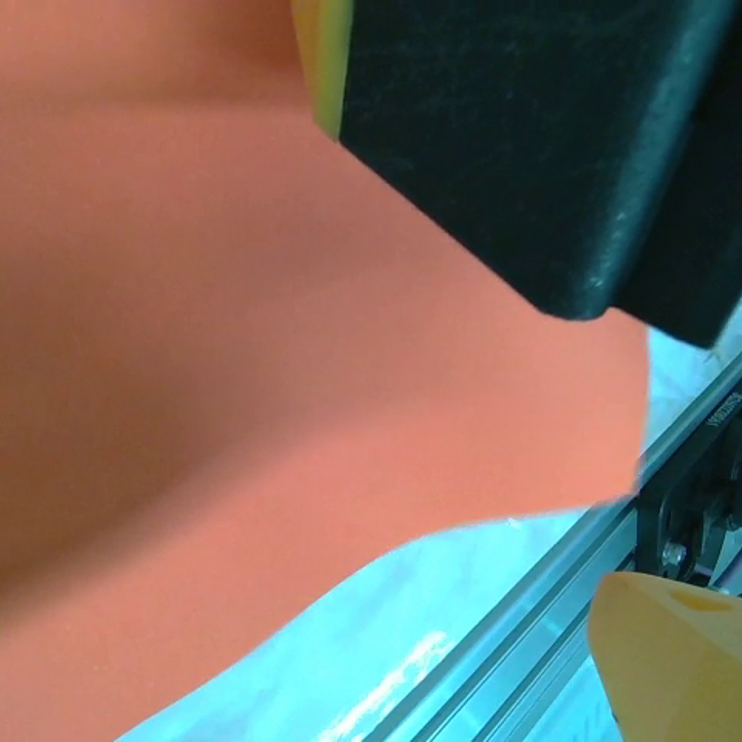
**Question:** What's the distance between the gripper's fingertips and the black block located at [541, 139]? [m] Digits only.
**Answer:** 0.072

